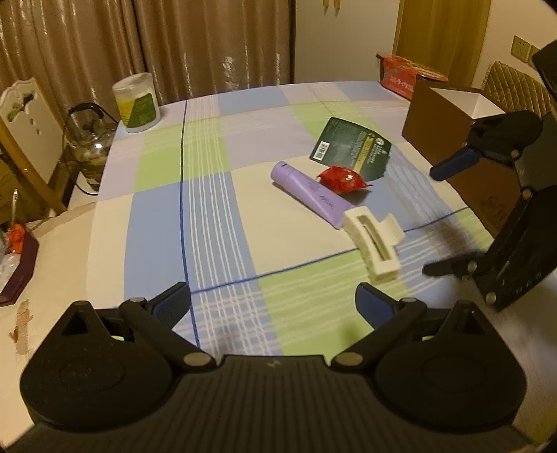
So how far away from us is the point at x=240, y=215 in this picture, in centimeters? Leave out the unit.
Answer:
31.7
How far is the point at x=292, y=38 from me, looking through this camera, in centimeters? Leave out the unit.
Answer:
119.6
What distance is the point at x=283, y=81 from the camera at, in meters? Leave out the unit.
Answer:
1.405
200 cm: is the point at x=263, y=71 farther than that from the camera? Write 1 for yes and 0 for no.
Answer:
0
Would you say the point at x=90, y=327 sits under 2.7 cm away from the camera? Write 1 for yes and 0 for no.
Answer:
0
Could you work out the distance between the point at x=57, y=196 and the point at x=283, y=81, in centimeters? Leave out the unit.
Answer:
135.1
